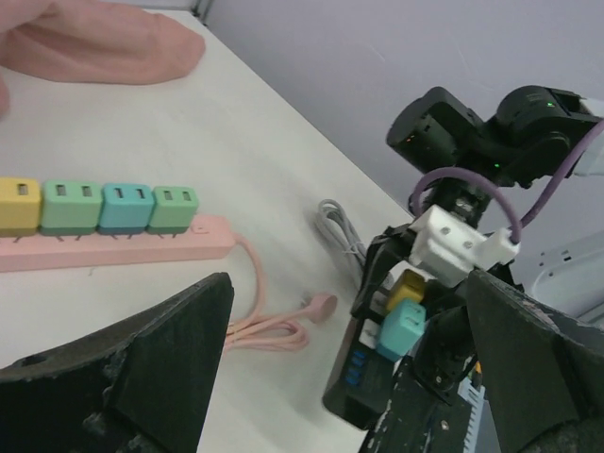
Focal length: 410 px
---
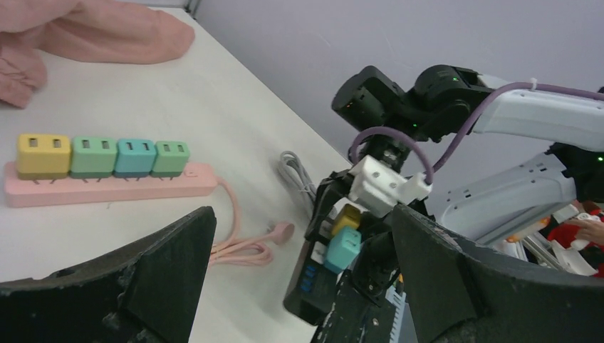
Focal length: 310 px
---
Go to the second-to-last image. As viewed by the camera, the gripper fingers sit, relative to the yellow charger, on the right.
